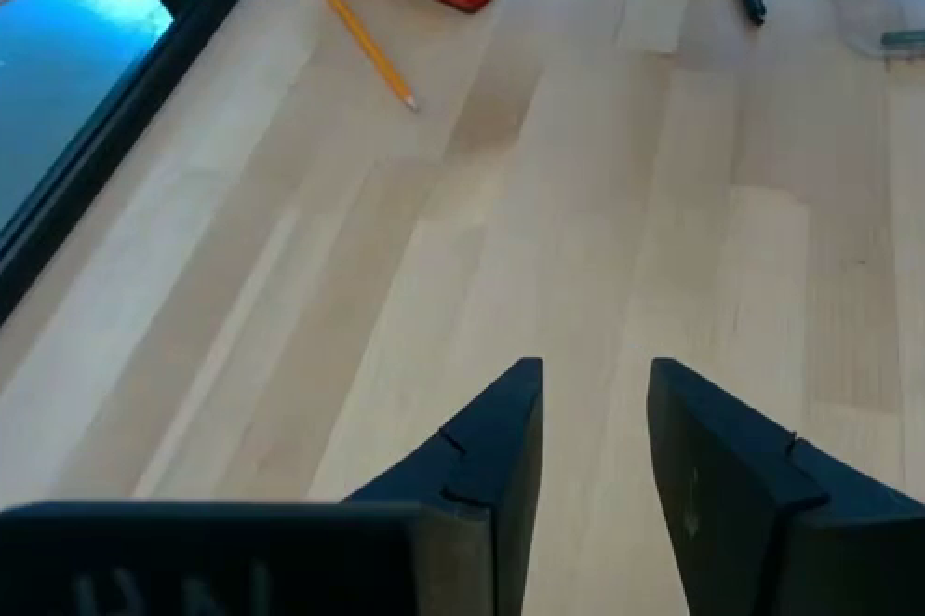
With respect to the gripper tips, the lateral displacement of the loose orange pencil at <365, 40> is 15.2 cm to the left.
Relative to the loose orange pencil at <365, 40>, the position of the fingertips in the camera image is lower.
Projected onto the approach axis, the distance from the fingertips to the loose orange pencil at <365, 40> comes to 41.4 cm.
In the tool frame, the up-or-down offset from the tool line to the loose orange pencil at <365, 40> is 7.7 cm up.
